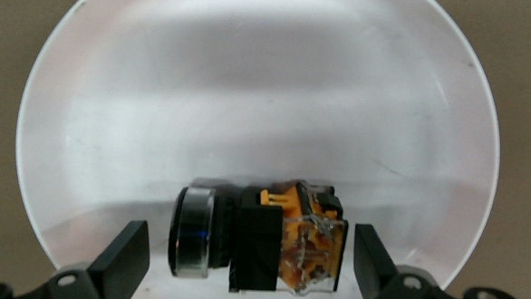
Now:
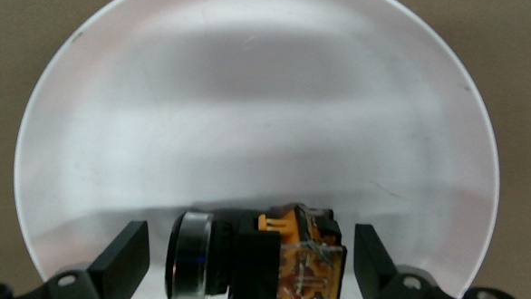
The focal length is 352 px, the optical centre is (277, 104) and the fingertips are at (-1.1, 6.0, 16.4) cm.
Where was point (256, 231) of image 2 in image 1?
[258, 206]
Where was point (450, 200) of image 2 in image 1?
[449, 180]
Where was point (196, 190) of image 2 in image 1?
[199, 170]
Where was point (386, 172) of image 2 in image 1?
[386, 151]
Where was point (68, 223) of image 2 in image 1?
[74, 205]
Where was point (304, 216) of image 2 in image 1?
[305, 192]
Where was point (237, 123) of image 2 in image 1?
[240, 103]
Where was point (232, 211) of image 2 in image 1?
[234, 187]
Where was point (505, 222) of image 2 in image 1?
[503, 200]
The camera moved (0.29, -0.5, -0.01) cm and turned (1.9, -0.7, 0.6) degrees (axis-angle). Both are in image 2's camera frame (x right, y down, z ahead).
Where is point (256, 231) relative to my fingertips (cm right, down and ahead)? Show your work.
Same point in image 1: (258, 206)
Lens distortion: small, but there's too little parallax to triangulate reliably
Depth by eye: about 13.4 cm
Right of the camera = (x - centre x) * depth / focal length = (256 - 277) * 13.4 / 352 = -0.8 cm
Down from the camera = (y - centre y) * depth / focal length = (231 - 104) * 13.4 / 352 = 4.8 cm
Offset = (right, down, depth) - fingertips = (-0.8, 4.8, 13.4) - (-1.1, 6.0, 16.4) = (0.3, -1.2, -3.0) cm
Would the fingertips close on that exact spot? maybe
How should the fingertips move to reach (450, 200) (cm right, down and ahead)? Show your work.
Same point in image 1: (449, 180)
Lens distortion: small, but there's too little parallax to triangulate reliably
Depth by eye: about 14.6 cm
Right of the camera = (x - centre x) * depth / focal length = (450 - 277) * 14.6 / 352 = 7.2 cm
Down from the camera = (y - centre y) * depth / focal length = (200 - 104) * 14.6 / 352 = 4.0 cm
Offset = (right, down, depth) - fingertips = (7.2, 4.0, 14.6) - (-1.1, 6.0, 16.4) = (8.3, -2.0, -1.8) cm
Would the fingertips close on that exact spot? no
